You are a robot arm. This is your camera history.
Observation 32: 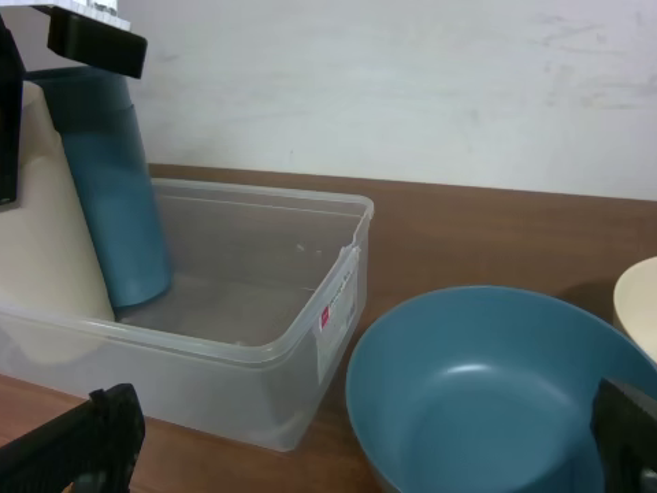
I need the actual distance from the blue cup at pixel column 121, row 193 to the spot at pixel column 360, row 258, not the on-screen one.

roughly 7.8 inches

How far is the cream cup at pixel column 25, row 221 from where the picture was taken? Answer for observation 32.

Approximately 11.3 inches.

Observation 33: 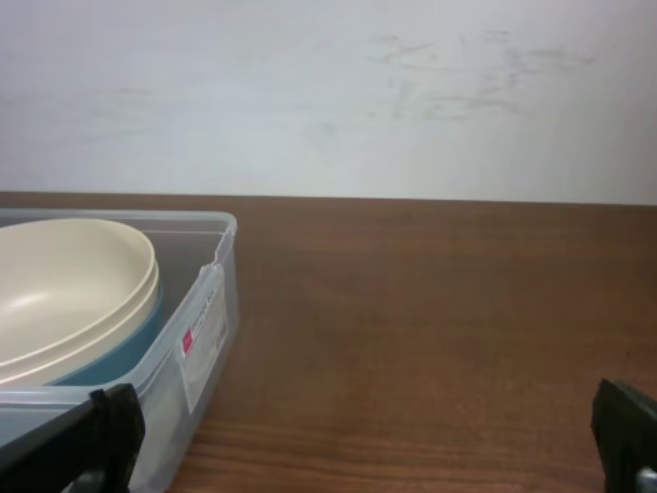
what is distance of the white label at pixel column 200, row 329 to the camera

The depth is 11.0 inches.

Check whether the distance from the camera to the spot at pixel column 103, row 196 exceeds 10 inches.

Yes.

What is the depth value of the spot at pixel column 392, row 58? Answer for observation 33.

Looks like 20.8 inches.

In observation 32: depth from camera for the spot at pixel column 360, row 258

Depth: 12.9 inches.

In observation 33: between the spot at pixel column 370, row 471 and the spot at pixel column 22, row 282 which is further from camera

The spot at pixel column 22, row 282 is the more distant one.

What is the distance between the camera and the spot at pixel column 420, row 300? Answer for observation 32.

Depth: 11.6 inches.

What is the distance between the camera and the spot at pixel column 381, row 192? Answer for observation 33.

Looks like 24.1 inches.

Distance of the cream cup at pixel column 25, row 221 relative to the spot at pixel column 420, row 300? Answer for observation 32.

Estimated: 10.1 inches.

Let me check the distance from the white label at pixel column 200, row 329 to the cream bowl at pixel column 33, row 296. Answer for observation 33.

They're about 6.8 inches apart.

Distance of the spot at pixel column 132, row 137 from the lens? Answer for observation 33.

24.6 inches, roughly.

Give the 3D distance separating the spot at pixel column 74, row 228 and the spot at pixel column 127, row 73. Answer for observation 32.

Close to 5.0 inches.

